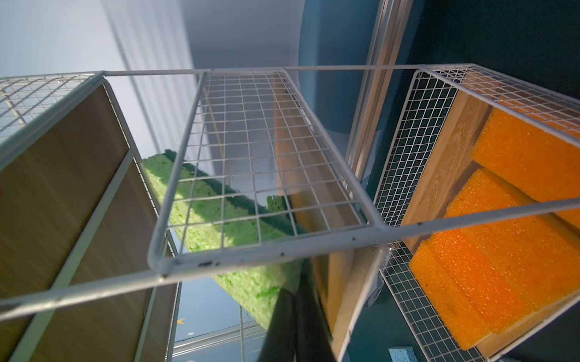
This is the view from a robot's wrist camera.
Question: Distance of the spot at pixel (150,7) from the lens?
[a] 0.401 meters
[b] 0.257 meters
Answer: [b]

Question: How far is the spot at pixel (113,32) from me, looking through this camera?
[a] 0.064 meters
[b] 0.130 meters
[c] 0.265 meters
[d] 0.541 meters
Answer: [c]

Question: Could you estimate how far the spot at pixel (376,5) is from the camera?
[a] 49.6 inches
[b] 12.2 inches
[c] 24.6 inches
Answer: [b]

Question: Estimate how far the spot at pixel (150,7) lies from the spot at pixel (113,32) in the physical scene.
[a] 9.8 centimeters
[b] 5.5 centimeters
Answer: [b]

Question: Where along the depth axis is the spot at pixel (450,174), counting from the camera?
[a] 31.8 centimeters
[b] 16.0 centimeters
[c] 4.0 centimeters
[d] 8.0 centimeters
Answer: [a]

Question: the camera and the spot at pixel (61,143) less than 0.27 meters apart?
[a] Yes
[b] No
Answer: [a]

